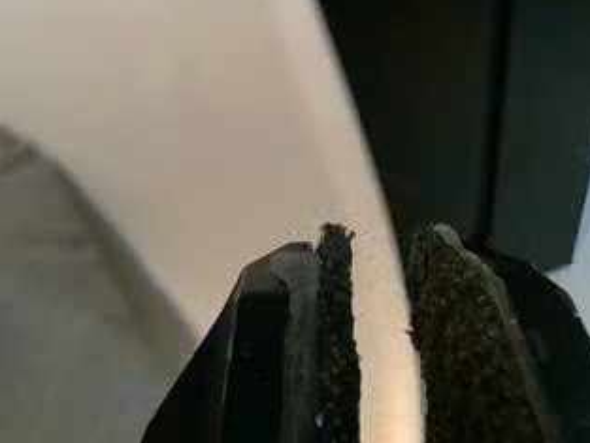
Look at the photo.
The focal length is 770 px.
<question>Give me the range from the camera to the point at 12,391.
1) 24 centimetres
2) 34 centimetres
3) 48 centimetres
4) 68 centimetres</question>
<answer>2</answer>
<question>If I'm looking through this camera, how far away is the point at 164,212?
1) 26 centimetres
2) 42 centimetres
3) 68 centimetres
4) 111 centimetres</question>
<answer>2</answer>
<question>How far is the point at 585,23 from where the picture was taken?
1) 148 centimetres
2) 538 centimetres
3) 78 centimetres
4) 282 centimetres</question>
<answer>3</answer>
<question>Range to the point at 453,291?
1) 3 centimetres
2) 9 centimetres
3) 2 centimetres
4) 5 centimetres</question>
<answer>2</answer>
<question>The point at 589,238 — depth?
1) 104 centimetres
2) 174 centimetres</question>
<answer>1</answer>
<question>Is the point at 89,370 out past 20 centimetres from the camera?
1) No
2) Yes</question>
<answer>2</answer>
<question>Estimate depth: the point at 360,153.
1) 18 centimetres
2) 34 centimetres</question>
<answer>2</answer>
